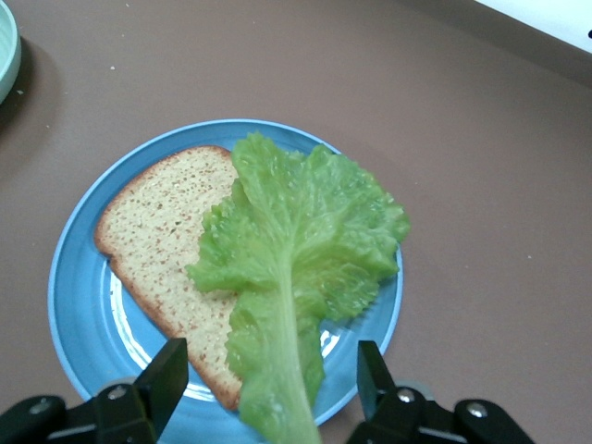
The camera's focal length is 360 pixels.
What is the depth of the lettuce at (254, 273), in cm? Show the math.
Actual size ≈ 9.1 cm
Edges: (199, 249), (350, 317)
Size in the image = sqrt((350 - 199)^2 + (317 - 249)^2) = 166 px
Distance from the camera = focal length * actual size / size in the image = 360 * 9.1 / 166 = 19.7 cm
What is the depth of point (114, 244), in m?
0.207
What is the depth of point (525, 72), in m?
0.321
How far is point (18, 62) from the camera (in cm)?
27.5
